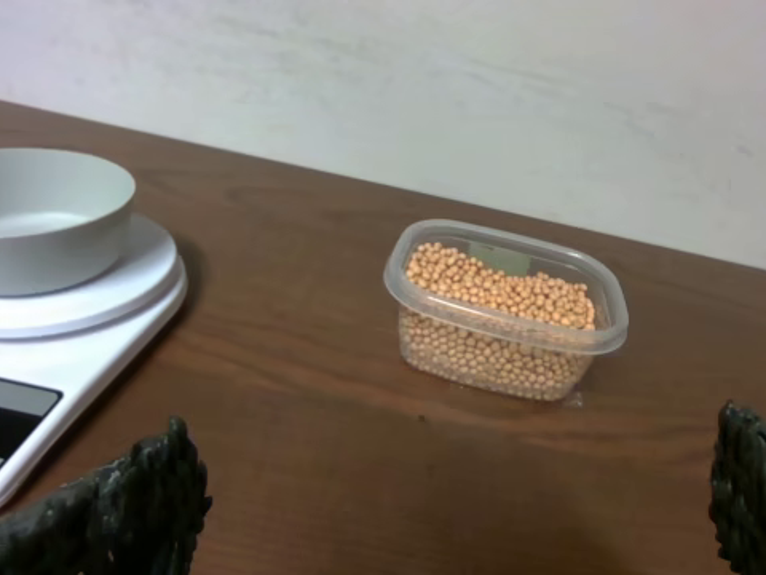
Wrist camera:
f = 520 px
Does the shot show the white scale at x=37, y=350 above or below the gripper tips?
Above.

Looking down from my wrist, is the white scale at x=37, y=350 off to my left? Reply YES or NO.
YES.

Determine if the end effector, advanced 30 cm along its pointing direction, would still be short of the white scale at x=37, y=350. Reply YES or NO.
NO.

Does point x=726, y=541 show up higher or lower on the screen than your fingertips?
Lower.

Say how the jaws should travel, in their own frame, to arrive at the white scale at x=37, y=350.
22.9 cm to the left / 8.1 cm down / 17.2 cm forward.

